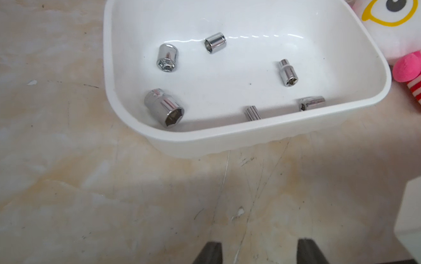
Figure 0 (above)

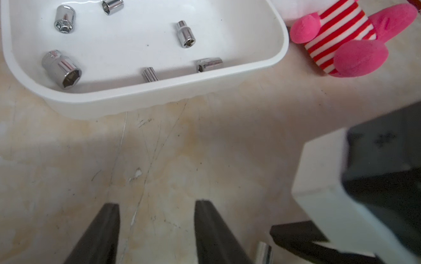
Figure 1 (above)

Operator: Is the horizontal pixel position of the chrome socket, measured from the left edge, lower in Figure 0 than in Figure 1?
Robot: no
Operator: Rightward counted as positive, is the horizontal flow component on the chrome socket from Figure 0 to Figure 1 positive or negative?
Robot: negative
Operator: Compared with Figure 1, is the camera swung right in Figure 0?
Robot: no
